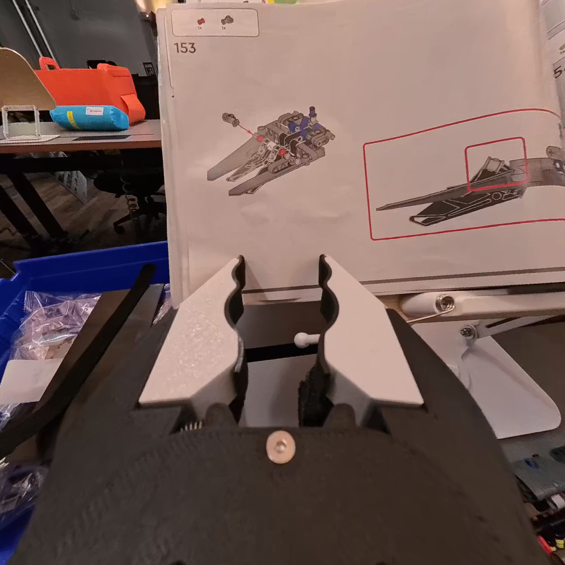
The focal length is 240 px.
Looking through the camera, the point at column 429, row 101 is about 15.0 cm away.
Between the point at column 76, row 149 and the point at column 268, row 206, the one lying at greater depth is the point at column 76, row 149.
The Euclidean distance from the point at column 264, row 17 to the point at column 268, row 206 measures 12.2 cm.
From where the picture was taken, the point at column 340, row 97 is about 15.3 cm away.
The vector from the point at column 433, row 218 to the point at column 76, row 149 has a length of 162.9 cm.
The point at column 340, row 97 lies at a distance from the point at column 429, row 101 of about 5.6 cm.
